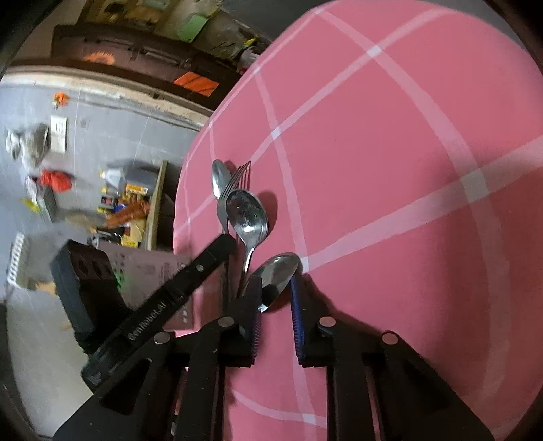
Input: Roughly how far is the point at [308, 306] from the smaller spoon at pixel [277, 273] in the actual scene?
Output: 3.1 centimeters.
Input: Roughly how far is the point at [257, 217] from the point at [251, 57] in the actual scene?
Output: 146.5 centimeters.
Input: Roughly how far is the point at [367, 191] from the point at [159, 120] in the actual scene?
Output: 69.7 centimeters.
Input: Roughly how far is the point at [361, 168] from the point at [179, 230] in the actual scene?
Output: 29.6 centimeters.
Input: Less than 5 centimeters between the lens and the smaller spoon at pixel [277, 273]?
Output: No.
Input: If I'm looking through this camera, how far away is the point at [367, 191]?
Output: 9.3 centimeters.
Input: Along the viewing direction, how far away is the point at [361, 168]?
Output: 9.6 centimeters.
